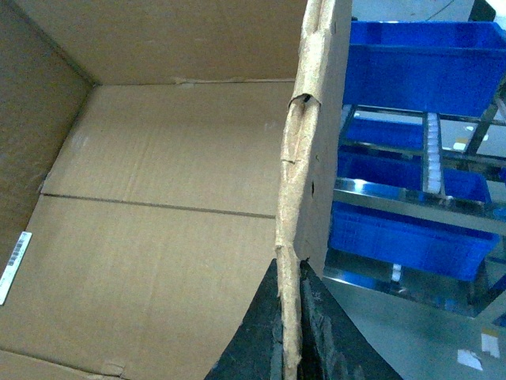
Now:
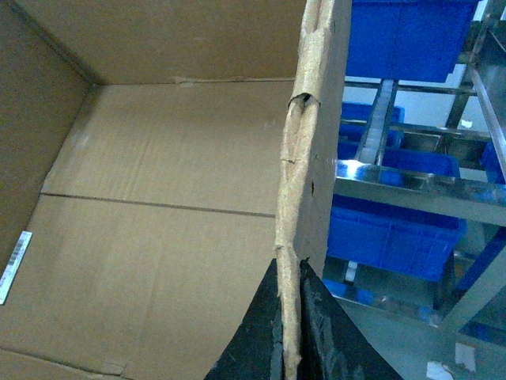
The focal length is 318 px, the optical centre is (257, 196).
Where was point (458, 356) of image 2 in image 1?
[484, 345]
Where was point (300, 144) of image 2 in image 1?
moved
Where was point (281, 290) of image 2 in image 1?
on the gripper
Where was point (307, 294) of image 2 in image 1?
on the gripper
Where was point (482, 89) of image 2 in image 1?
out of view
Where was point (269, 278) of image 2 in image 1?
on the gripper
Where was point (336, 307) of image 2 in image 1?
on the gripper
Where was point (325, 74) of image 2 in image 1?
on the gripper
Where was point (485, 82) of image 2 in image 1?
out of view
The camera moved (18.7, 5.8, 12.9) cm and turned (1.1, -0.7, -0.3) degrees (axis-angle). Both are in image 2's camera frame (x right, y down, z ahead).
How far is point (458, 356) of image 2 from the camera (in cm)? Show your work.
Match in image 1: (484, 345)
Lens distortion: small
Corrected for the turn = (484, 345) rotated by (-1.1, 0.7, 0.3) degrees = (491, 355)
Parallax in x = 491 - 458 = 33 px
Pixels from centre = 491 - 257 = 234 px
Depth = (focal length * move right - pixels from centre * move ahead) / parallax = (318 * 18.7 - 234 * 12.9) / 33 = (5946.6 - 3018.6) / 33 = 2928 / 33 = 88.7 cm
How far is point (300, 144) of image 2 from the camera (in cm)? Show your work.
Match in image 1: it moved, so can't triangulate
Depth by eye ~ 8.7 cm
